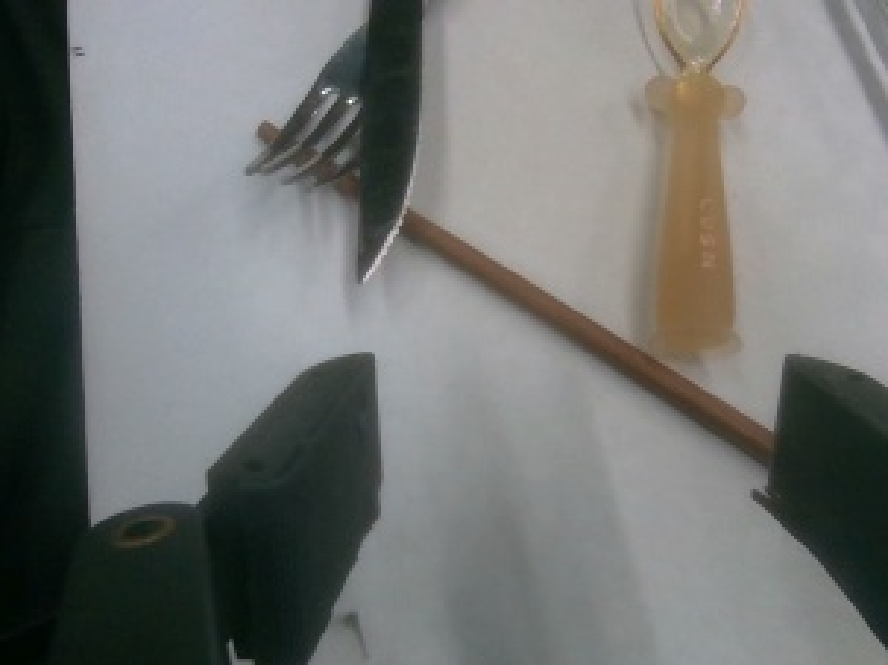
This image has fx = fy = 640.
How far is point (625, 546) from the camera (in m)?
0.14
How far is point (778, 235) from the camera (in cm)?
17.3
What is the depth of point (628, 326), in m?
0.16
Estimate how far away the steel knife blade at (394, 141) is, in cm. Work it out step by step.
Actual span ≈ 1.3 cm
Endpoints: (360, 140), (416, 143)
Apparent span = √((416 - 360)² + (143 - 140)²) = 56 px
Depth = focal length · actual span / apparent span = 640 · 1.3 / 56 = 14.9 cm
